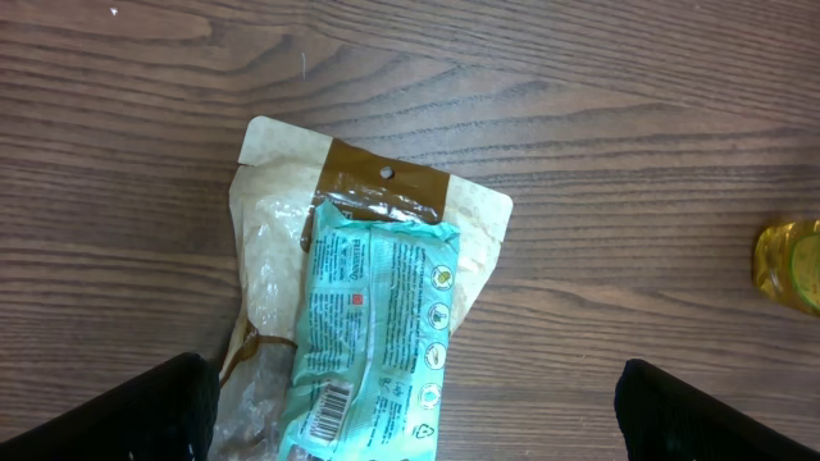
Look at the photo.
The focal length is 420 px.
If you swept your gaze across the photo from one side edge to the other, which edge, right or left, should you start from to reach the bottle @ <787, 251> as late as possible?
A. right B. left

B.

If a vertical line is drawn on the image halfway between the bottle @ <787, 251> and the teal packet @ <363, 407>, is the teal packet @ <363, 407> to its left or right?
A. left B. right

A.

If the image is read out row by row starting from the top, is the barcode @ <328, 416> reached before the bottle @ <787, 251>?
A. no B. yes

A.

